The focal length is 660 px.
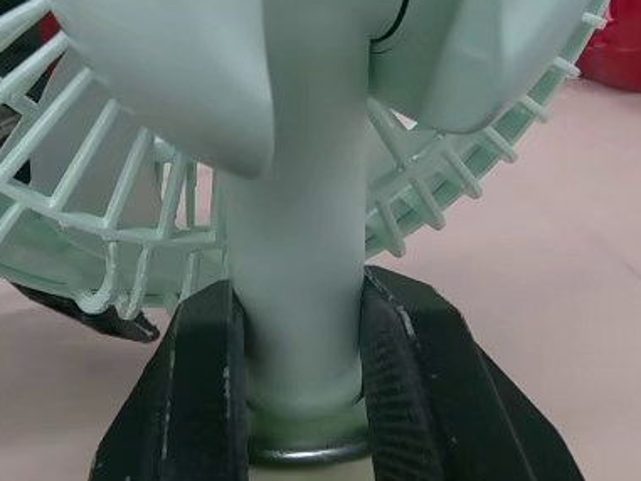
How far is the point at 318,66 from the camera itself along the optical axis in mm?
69

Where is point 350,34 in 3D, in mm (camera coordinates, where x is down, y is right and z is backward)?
(-21, 3, -69)

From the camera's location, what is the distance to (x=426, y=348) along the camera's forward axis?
72 millimetres

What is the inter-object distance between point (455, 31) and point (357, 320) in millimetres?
43

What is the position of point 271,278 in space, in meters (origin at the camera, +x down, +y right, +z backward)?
(0.005, -0.006, -0.083)

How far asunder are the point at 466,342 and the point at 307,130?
0.029 metres

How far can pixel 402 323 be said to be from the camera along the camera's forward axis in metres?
0.076

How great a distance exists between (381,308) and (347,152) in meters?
0.020

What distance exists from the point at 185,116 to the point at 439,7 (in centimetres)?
2.7

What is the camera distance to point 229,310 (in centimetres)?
7.9

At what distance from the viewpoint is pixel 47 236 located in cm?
9.5

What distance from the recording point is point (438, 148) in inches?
4.32

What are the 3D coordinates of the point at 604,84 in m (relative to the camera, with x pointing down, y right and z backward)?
(-0.118, 0.213, -0.521)

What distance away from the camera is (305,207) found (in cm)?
7.8

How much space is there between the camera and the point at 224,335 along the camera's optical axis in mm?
73

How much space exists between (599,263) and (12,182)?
0.301 meters

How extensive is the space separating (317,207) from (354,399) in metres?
0.033

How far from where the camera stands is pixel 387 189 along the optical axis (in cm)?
11.0
